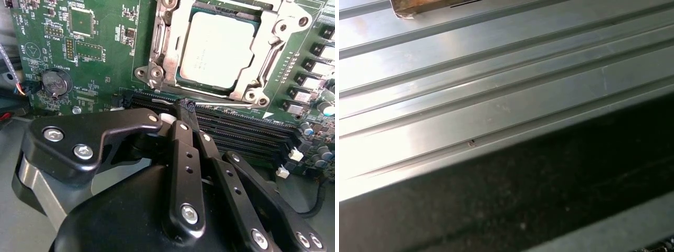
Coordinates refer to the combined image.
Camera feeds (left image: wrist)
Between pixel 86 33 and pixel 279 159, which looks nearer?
pixel 86 33

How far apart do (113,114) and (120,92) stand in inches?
2.85

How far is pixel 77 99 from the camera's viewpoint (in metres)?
0.175

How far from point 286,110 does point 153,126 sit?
0.106 metres

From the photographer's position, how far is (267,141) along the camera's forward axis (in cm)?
17.3

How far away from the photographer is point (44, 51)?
0.155 metres

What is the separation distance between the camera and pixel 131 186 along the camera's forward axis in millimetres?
73

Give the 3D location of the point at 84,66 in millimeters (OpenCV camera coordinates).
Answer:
(-64, -45, 158)

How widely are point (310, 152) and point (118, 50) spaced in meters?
0.178

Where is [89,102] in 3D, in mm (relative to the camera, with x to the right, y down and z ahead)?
(-66, -19, 176)

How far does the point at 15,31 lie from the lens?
5.91 inches

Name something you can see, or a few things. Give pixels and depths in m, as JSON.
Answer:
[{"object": "silver cpu cover", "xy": [166, 49], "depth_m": 0.137}, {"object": "thin metal lever rod", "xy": [267, 57], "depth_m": 0.133}]

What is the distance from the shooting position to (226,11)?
0.406ft

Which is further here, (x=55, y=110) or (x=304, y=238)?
(x=55, y=110)

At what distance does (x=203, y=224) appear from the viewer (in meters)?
0.063

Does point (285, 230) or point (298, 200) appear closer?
point (285, 230)

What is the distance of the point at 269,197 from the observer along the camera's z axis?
9.5 cm

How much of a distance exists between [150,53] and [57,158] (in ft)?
0.325
